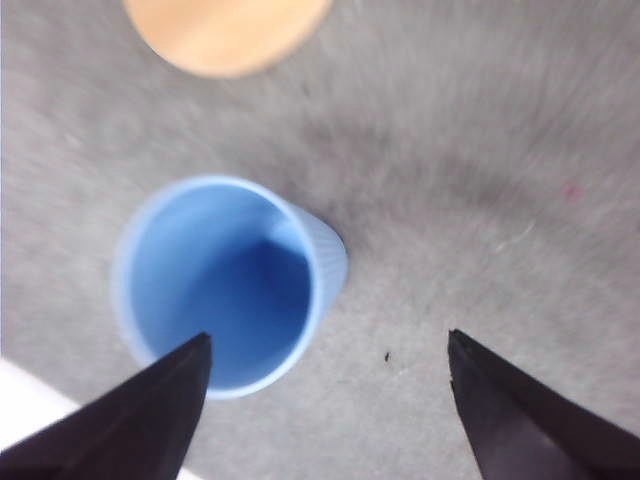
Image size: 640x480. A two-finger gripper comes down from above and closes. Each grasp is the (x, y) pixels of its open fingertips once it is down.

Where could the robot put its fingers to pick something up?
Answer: [[216, 373], [264, 171]]

